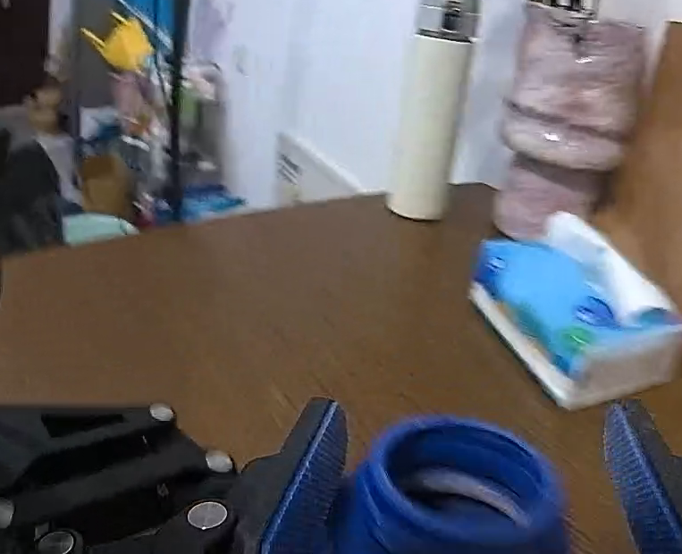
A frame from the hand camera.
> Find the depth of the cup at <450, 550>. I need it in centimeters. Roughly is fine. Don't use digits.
nine centimetres
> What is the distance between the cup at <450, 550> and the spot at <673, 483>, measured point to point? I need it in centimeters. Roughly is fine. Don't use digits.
four centimetres
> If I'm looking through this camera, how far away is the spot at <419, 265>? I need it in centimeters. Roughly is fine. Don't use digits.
forty-seven centimetres
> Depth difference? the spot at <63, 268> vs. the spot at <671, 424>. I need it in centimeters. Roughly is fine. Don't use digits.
twelve centimetres
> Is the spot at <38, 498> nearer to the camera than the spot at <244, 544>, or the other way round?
the spot at <244, 544>
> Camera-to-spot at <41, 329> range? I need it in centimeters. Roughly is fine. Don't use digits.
thirty-six centimetres
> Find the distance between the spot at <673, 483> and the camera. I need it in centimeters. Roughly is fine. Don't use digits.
eight centimetres
